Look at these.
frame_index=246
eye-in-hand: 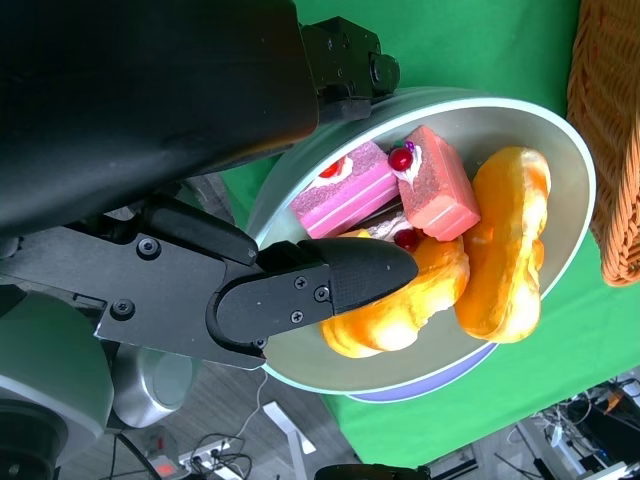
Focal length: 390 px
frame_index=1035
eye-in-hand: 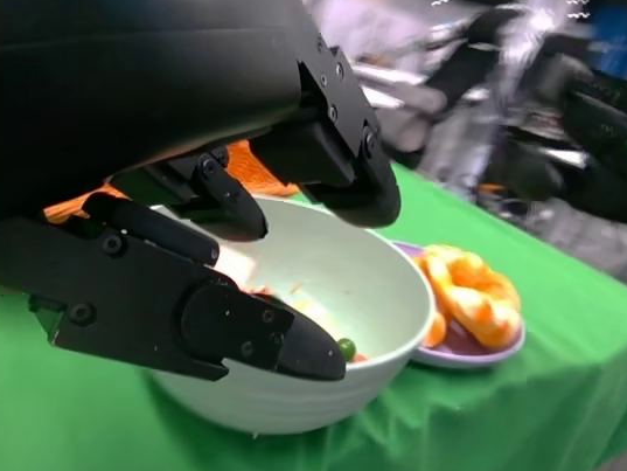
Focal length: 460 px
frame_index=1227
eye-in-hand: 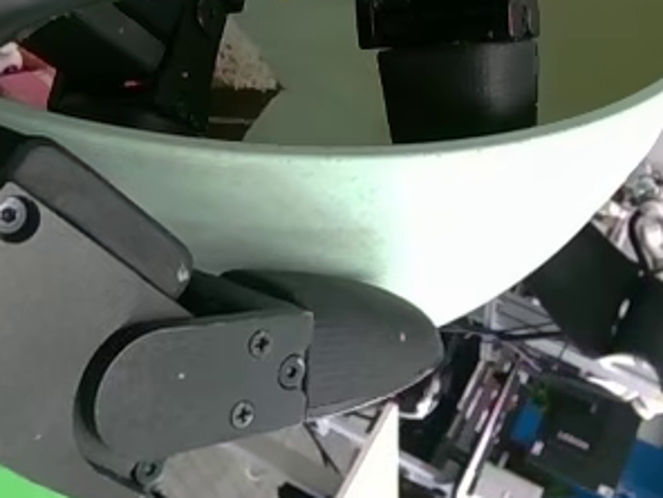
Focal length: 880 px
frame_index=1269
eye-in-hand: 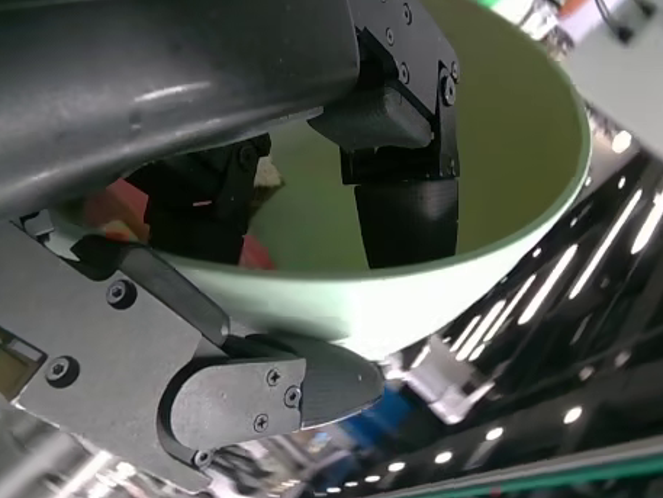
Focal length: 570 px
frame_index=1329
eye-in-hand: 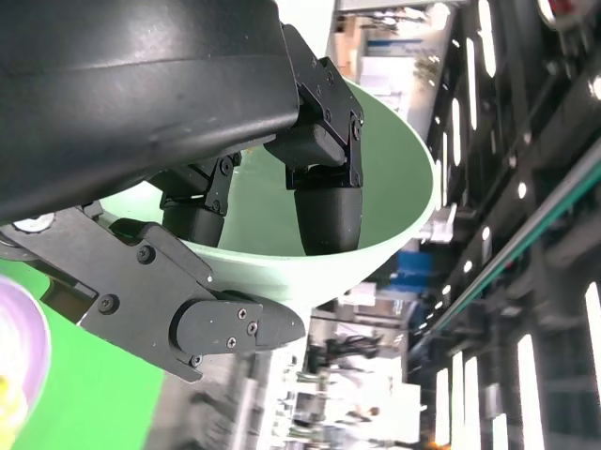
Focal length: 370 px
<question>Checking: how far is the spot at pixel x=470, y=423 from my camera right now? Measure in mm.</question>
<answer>Approximately 5418 millimetres.</answer>
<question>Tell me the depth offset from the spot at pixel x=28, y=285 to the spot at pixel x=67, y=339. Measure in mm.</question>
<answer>Approximately 60 millimetres.</answer>
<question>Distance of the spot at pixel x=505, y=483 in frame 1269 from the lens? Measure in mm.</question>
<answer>Approximately 5063 millimetres.</answer>
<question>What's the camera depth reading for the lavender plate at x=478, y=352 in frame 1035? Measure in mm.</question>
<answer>Approximately 393 millimetres.</answer>
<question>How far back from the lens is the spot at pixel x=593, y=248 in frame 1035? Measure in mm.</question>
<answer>Approximately 2725 millimetres.</answer>
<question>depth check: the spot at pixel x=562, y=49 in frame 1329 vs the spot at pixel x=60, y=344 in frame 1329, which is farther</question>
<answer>The spot at pixel x=562, y=49 in frame 1329.</answer>
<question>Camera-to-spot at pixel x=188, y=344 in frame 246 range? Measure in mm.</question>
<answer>Approximately 110 millimetres.</answer>
